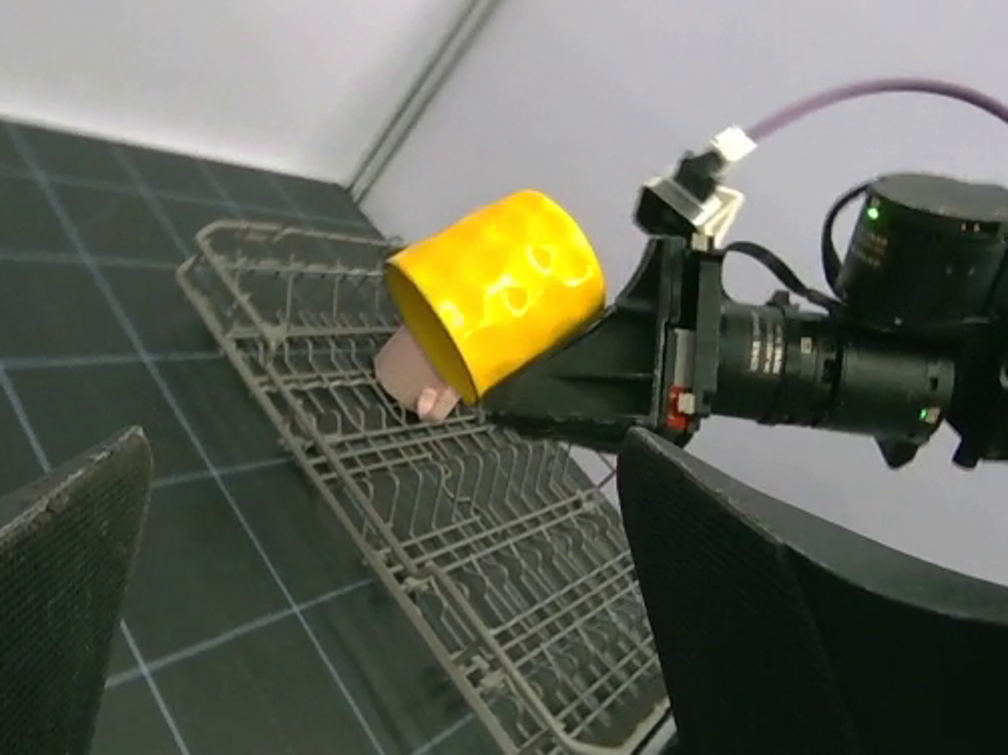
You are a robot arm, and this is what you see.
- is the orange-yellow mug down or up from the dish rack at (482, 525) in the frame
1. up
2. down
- 1.
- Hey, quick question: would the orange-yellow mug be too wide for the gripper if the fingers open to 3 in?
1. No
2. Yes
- 2.
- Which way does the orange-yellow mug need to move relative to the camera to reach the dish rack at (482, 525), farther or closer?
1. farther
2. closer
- 1.
